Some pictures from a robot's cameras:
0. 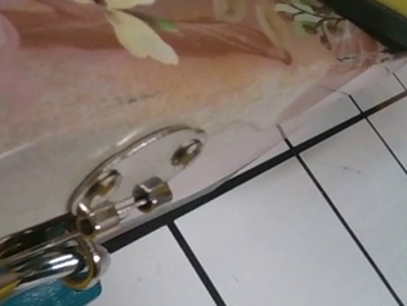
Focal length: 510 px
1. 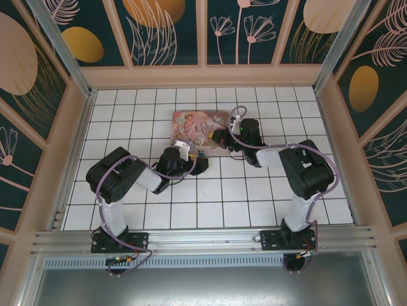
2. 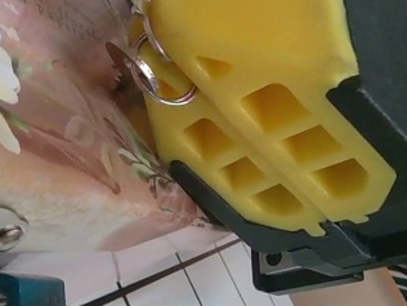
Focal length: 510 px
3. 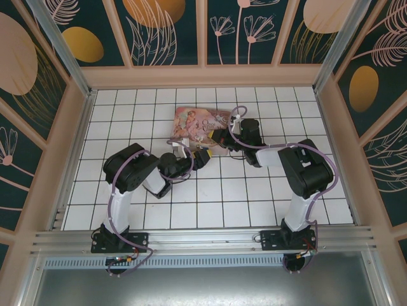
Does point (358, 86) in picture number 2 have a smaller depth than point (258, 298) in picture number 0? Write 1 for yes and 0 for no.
1

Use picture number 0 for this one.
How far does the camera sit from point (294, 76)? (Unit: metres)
around 0.090 m

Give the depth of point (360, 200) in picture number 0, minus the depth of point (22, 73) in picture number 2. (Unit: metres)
0.189 m

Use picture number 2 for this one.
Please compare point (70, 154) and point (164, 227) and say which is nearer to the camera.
point (70, 154)

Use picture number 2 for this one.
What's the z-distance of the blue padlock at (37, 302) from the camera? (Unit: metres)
around 0.083 m

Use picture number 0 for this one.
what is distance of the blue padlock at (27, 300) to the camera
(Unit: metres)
around 0.089 m

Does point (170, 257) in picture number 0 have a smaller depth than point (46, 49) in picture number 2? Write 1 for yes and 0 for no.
0

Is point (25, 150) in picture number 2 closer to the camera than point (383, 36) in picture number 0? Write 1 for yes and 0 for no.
1

